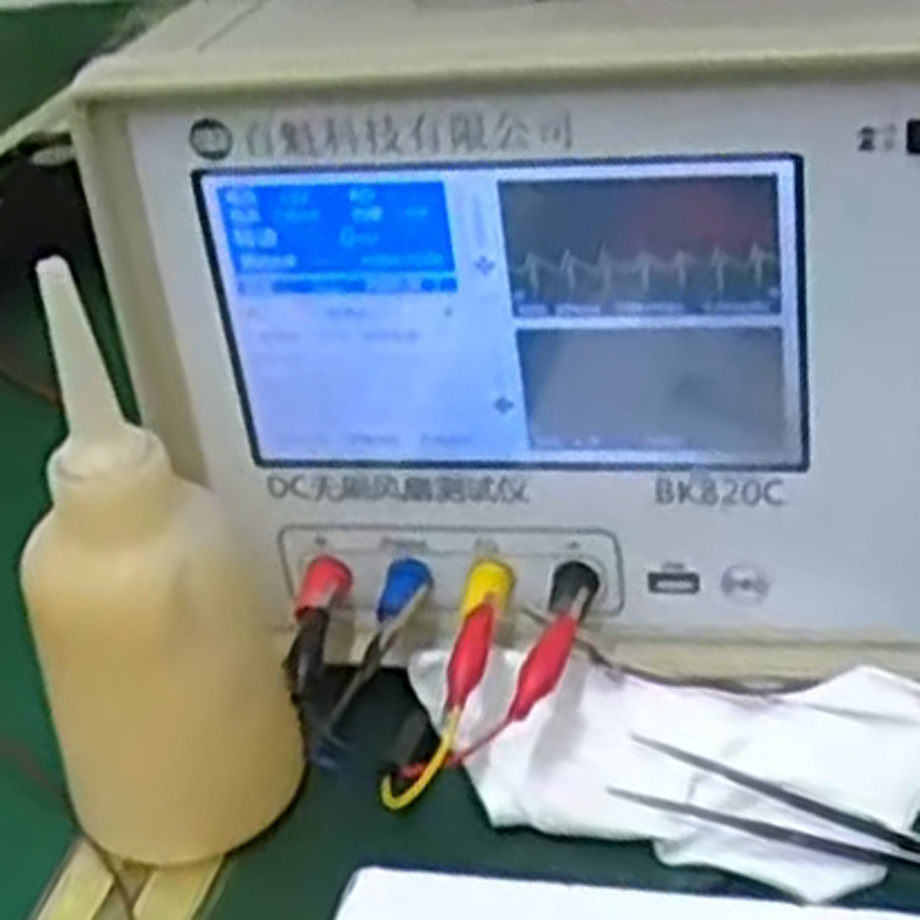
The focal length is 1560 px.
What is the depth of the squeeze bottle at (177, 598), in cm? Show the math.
Edge pixels: (55, 254), (201, 862)
True size ≈ 16.3 cm
Apparent size = √((201 - 55)² + (862 - 254)²) = 625 px
Distance from the camera = focal length × true size / apparent size = 1560 × 16.3 / 625 = 40.7 cm
